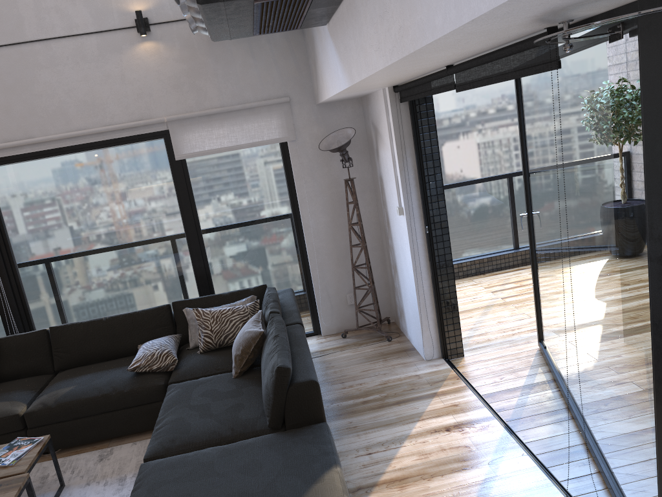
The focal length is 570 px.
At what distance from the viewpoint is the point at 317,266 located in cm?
517

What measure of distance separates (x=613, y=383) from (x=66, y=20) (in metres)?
4.55

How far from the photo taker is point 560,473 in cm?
292

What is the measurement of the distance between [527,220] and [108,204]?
341 cm

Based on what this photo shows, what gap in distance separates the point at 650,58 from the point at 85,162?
4386mm

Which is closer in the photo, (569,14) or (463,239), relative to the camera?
(569,14)

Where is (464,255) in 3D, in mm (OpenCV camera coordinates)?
(1519, -16, 6524)

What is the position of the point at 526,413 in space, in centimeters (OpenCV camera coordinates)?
(120, 96, 351)

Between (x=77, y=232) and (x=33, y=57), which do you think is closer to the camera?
(x=33, y=57)

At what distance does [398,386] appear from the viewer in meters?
4.07

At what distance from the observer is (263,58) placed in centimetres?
476

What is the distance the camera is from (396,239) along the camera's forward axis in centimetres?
461

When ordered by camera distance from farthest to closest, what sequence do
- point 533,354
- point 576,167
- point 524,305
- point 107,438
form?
point 524,305, point 533,354, point 107,438, point 576,167

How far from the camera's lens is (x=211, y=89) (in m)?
4.75

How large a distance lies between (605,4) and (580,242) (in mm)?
1398

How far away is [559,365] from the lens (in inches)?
146

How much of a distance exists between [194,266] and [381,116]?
2104 millimetres

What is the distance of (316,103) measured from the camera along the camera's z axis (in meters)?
4.82

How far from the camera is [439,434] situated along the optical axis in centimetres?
338

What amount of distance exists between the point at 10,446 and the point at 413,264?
284cm

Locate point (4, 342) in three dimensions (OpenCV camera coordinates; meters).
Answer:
(-2.55, 0.67, 4.48)

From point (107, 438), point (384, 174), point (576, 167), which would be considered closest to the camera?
point (576, 167)

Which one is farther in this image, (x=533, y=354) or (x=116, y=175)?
(x=116, y=175)
